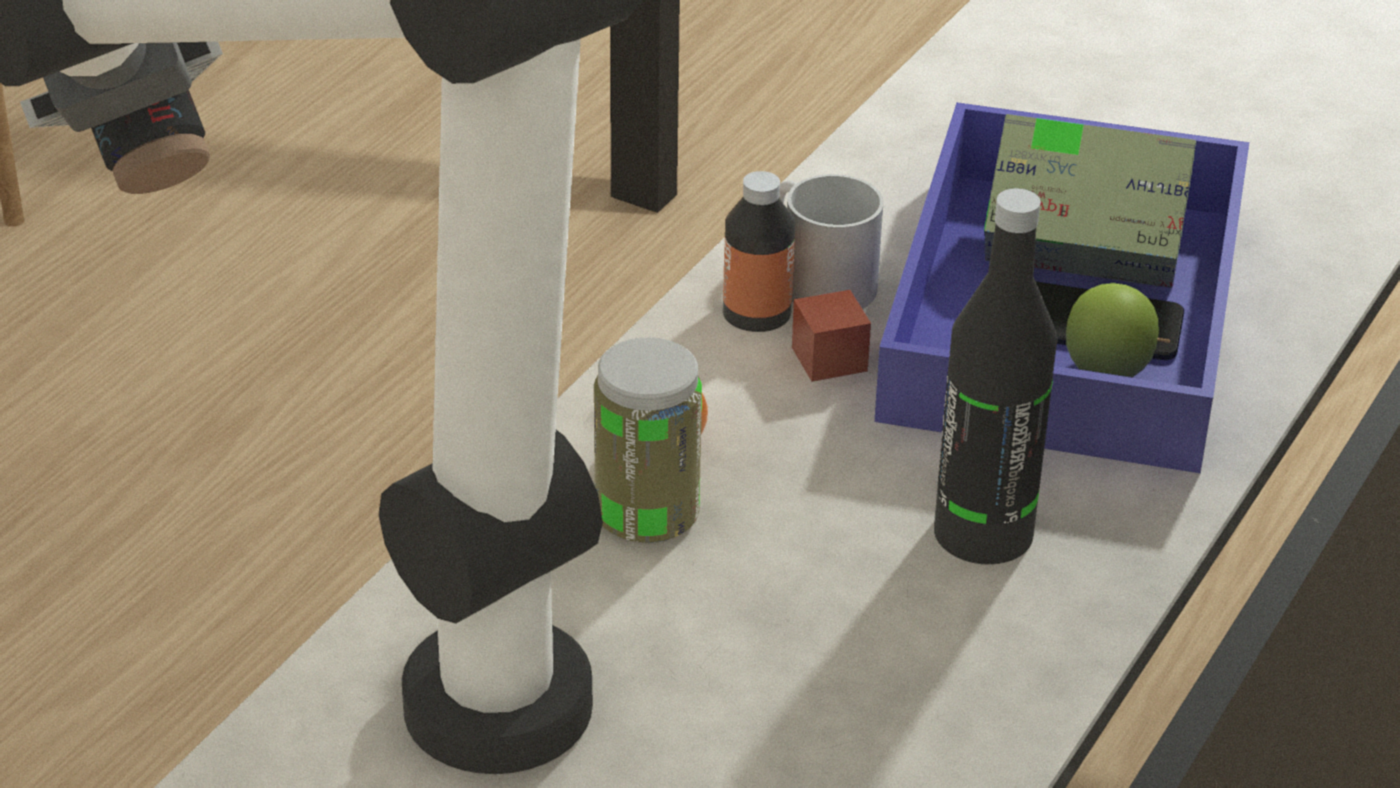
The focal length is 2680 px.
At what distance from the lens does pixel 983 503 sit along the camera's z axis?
197.5 centimetres

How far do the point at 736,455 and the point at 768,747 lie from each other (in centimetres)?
32.2

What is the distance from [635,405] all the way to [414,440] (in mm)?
1511

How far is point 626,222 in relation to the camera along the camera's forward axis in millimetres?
3821

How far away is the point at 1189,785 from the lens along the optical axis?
1.314 metres

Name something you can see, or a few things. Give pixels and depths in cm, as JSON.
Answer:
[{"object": "mug", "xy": [835, 235], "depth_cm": 221.2}, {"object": "box", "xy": [1098, 197], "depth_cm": 226.6}]

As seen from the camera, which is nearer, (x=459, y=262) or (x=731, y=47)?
(x=459, y=262)

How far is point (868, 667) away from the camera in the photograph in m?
1.919

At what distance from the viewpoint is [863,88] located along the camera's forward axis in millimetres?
4125

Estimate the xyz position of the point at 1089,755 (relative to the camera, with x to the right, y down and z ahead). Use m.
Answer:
(0.434, 0.403, 2.990)

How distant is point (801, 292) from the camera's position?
225.9 cm

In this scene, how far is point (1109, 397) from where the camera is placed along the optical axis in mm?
2078

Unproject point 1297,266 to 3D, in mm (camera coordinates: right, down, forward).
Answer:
(519, -111, 2330)

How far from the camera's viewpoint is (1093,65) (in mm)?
2597

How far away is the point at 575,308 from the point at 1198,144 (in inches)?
56.64

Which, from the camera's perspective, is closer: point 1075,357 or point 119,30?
point 119,30

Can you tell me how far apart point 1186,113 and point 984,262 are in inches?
13.11

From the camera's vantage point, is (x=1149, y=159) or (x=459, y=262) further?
(x=1149, y=159)
